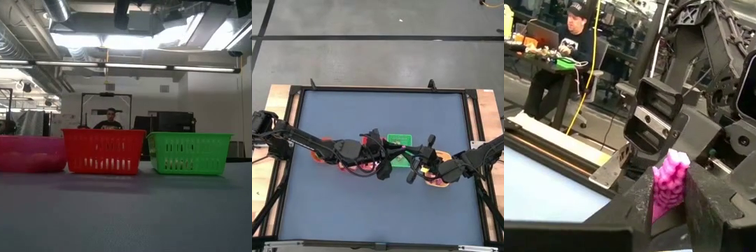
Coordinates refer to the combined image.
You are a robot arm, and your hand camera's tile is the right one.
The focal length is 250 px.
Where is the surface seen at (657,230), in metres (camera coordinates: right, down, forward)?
(0.012, 0.048, 0.111)

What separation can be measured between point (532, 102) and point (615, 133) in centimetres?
96.0

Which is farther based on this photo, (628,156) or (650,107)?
(628,156)

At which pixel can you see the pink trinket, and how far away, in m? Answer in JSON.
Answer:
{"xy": [668, 181], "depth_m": 0.098}

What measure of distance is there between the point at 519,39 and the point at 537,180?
1.92 meters

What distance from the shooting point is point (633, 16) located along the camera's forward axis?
314.4cm

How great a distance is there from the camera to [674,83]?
46.4 cm

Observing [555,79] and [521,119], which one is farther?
[555,79]

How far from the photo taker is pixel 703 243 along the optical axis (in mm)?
70

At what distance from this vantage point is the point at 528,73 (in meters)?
3.65

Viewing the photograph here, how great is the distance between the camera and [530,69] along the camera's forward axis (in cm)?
362.4

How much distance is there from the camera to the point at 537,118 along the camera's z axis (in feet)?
8.11

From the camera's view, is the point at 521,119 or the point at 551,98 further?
the point at 551,98

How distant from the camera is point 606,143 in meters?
2.59

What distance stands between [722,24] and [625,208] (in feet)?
1.22

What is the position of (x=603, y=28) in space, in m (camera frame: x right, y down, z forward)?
(-0.336, -1.261, 3.208)

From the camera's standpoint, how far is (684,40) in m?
0.44

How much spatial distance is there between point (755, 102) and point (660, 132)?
0.07 meters
